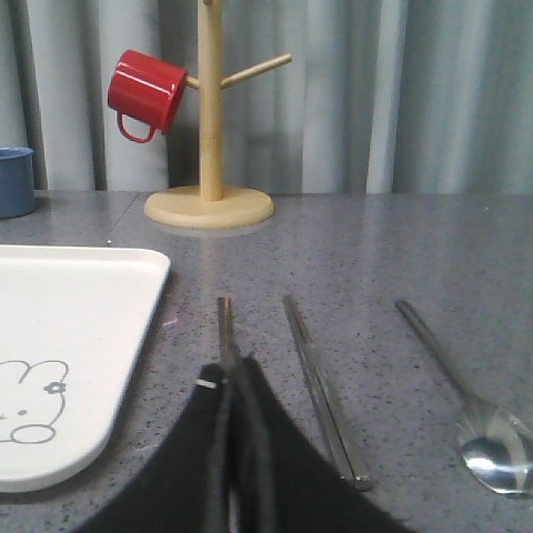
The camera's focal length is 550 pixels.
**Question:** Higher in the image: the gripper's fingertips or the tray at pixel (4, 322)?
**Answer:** The tray at pixel (4, 322).

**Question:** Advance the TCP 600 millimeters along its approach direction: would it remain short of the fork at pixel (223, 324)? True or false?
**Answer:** False.

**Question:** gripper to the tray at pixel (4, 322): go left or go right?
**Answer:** Left.

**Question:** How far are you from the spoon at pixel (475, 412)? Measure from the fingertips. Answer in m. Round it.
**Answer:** 0.21 meters.

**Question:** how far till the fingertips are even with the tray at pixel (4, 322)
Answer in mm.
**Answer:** 230 millimeters.

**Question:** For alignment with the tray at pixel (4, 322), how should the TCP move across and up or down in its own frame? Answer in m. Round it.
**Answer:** Left by 0.15 meters / down by 0.10 meters.

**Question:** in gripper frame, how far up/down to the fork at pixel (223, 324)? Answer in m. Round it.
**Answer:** Down by 0.10 meters.

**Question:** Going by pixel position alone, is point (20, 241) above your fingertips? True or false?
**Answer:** True.

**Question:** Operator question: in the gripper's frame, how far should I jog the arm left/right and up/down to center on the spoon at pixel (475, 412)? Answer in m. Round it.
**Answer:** Right by 0.12 meters / down by 0.10 meters.

